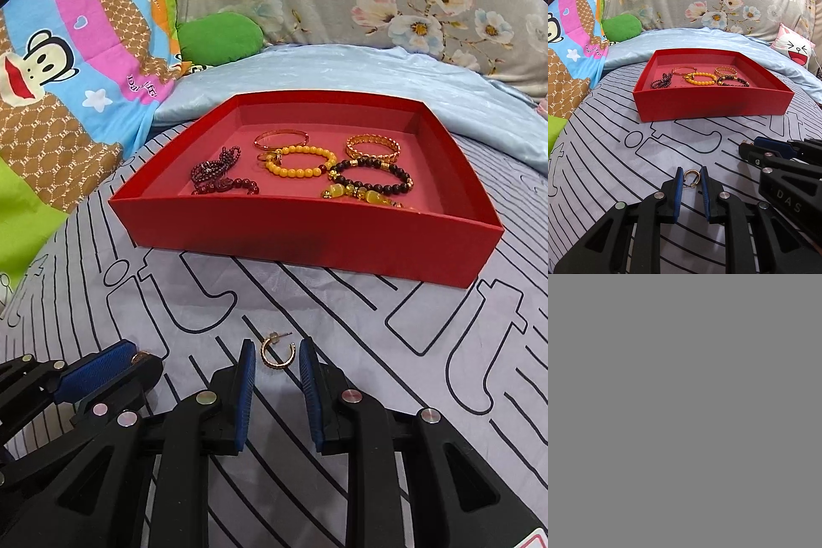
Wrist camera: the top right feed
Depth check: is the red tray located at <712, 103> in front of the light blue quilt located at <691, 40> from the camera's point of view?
Yes.
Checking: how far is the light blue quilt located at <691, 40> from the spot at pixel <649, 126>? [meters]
About 0.505 m apart.
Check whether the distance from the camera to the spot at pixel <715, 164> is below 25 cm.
Yes.
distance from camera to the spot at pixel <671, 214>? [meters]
The spot at pixel <671, 214> sits about 0.063 m away.
